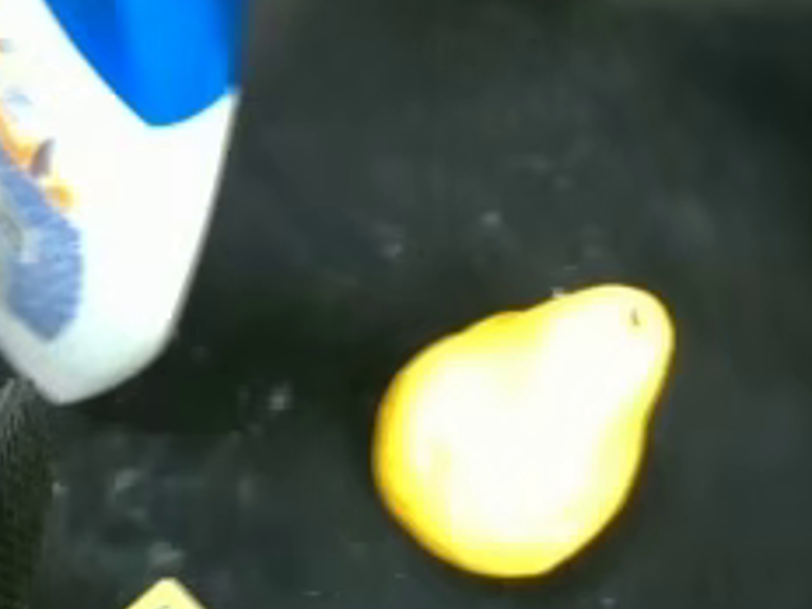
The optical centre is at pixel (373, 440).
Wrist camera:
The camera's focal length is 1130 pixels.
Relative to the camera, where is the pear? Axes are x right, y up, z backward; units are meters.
(0.035, 0.008, -0.278)
